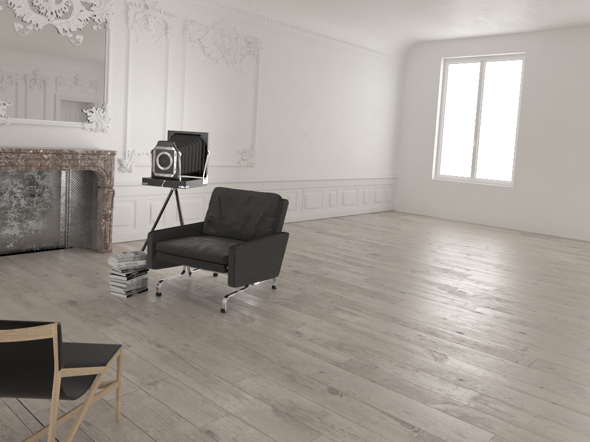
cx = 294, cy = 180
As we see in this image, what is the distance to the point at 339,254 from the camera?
687 centimetres

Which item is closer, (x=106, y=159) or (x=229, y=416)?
(x=229, y=416)

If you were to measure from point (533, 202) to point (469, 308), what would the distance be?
5800 millimetres

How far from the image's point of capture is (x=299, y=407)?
9.39 feet

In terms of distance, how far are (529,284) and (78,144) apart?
560cm

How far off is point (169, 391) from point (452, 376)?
1.82 m

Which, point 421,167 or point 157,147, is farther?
point 421,167

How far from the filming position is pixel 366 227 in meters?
9.18

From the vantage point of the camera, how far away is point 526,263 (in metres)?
6.95

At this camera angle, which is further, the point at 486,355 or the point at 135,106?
the point at 135,106

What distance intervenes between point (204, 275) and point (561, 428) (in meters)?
3.59

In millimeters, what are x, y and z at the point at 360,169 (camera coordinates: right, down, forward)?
(1389, -228, 10720)

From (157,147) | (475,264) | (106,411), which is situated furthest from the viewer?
(475,264)

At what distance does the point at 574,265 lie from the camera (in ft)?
23.1

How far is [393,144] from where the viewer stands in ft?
38.0

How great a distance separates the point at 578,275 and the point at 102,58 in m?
6.59

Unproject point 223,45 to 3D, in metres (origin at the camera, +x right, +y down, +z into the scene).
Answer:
(-1.08, -2.05, 7.71)

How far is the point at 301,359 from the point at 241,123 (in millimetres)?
5200

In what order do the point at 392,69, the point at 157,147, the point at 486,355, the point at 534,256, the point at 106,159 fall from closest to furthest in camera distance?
1. the point at 486,355
2. the point at 157,147
3. the point at 106,159
4. the point at 534,256
5. the point at 392,69

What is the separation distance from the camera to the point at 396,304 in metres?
4.82

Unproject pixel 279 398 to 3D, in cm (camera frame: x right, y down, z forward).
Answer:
(-9, 127, 295)

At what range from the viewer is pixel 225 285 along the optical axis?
16.8 feet

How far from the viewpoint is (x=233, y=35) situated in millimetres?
7824
